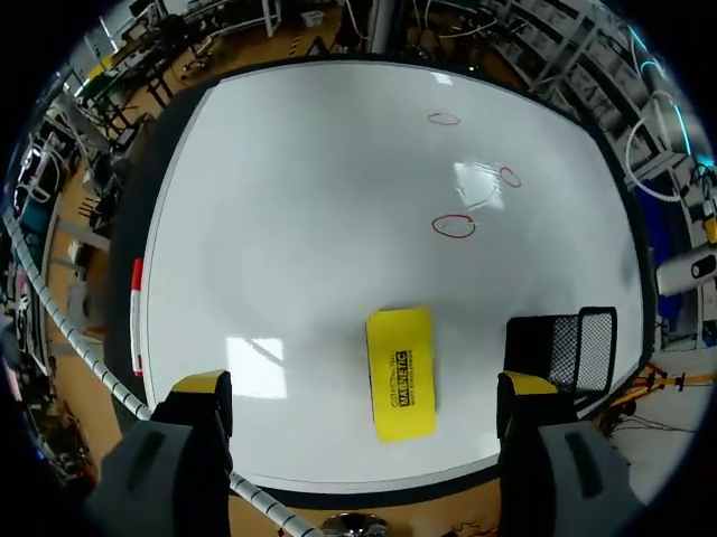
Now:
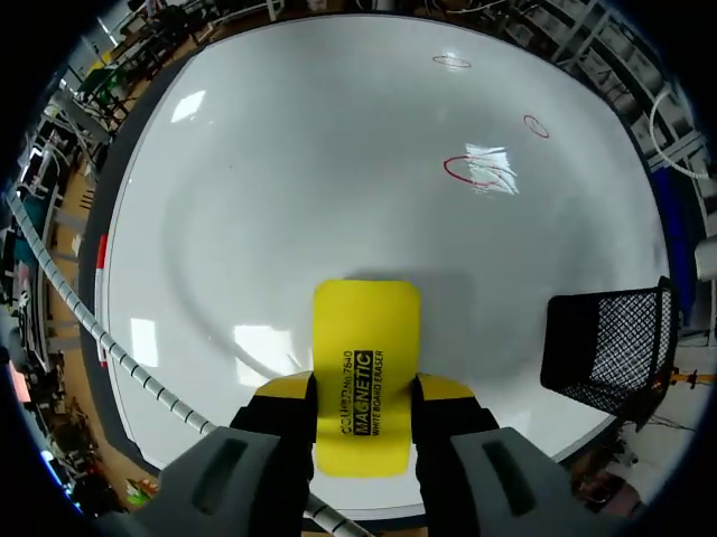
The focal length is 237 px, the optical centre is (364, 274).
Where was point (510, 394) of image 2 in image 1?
[479, 388]
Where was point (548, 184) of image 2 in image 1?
[515, 230]
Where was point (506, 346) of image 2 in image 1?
[475, 353]
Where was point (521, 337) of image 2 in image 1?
[486, 347]
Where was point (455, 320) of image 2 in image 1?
[437, 335]
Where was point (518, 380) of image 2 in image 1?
[485, 378]
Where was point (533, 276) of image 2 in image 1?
[496, 304]
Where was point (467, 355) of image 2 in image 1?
[446, 359]
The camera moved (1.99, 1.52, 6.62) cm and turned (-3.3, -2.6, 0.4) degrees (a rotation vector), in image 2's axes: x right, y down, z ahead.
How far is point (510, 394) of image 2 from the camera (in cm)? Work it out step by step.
Match in image 1: (479, 388)
Lens distortion: too large to triangulate
Depth ≈ 12.6 cm
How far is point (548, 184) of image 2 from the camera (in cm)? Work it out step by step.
Match in image 1: (515, 230)
Lens distortion: too large to triangulate
Depth ≈ 14.9 cm
